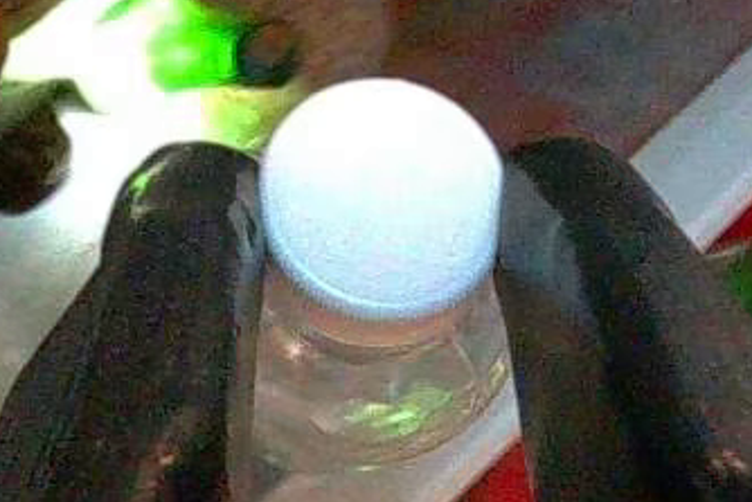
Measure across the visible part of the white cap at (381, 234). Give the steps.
Actual size: about 2.9 cm
Endpoints: (381, 79), (381, 343)
Apparent size = 343 - 79 = 264 px
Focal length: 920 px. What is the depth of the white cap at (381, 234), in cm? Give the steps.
Depth = focal length * actual size / apparent size = 920 * 2.9 / 264 = 10.1 cm
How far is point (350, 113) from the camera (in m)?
0.101
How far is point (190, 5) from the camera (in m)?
0.405
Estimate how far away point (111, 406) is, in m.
0.061
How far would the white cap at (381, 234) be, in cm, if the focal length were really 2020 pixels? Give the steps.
Depth = focal length * actual size / apparent size = 2020 * 2.9 / 264 = 22.2 cm
